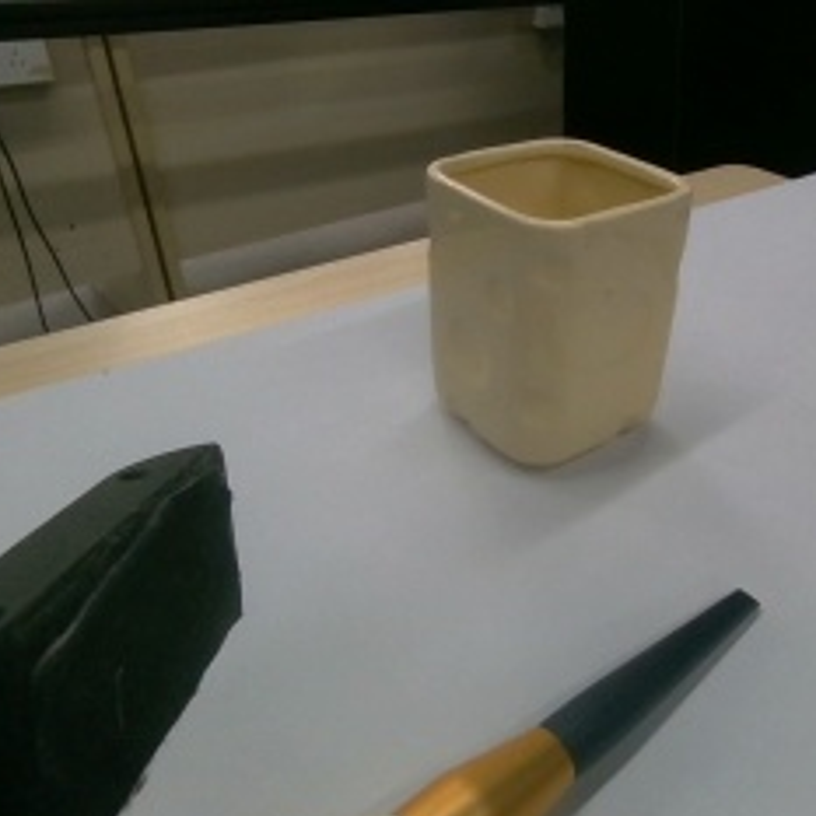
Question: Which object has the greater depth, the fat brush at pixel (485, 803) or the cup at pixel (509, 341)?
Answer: cup

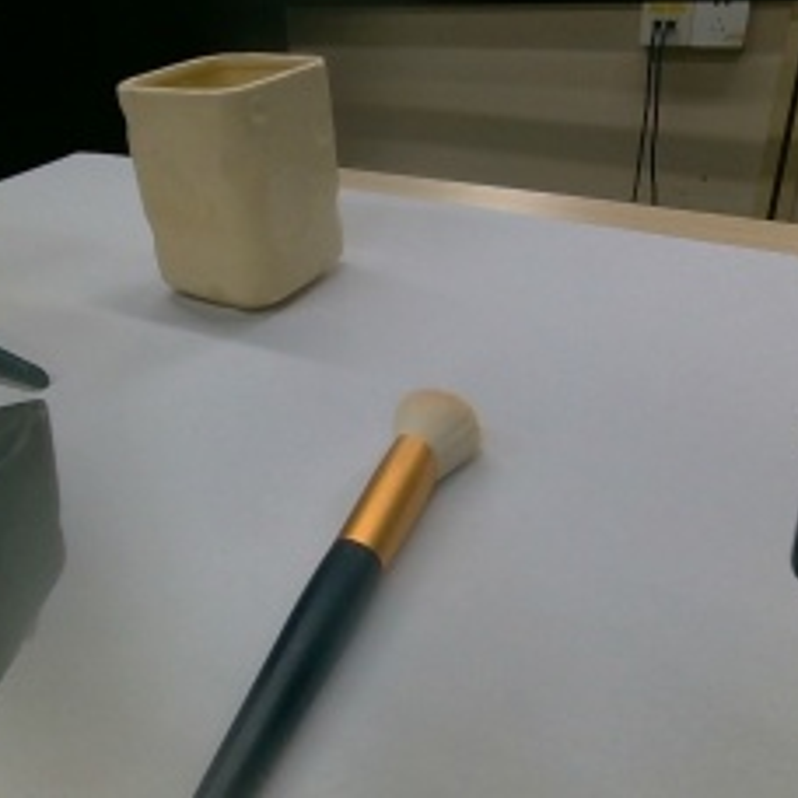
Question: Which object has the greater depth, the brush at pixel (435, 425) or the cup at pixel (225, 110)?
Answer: cup

